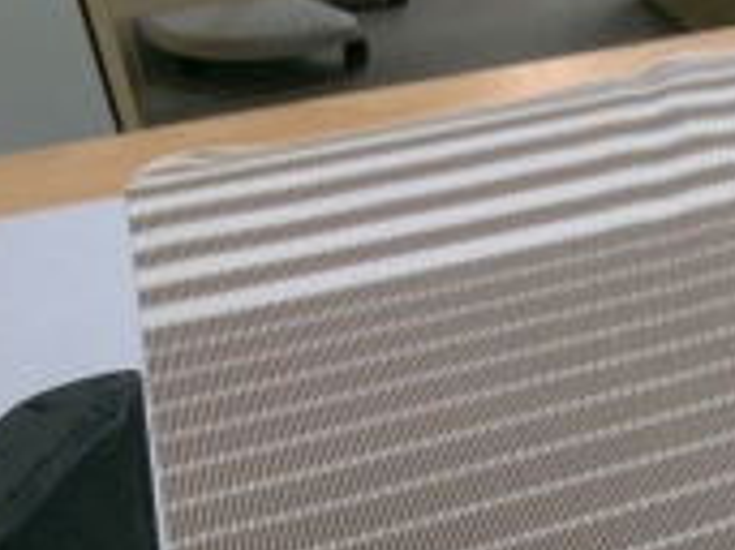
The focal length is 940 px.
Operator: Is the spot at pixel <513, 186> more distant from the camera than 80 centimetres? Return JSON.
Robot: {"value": false}
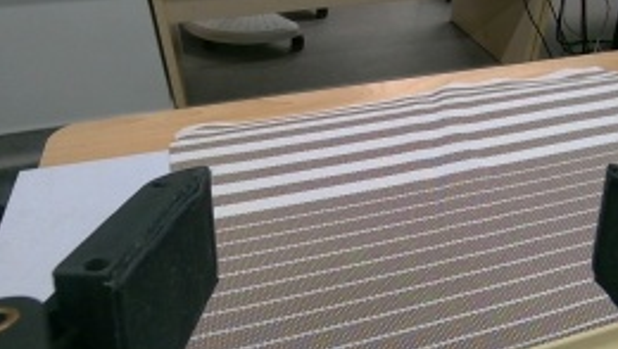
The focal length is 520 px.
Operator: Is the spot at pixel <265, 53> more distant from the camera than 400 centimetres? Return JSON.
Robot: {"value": false}
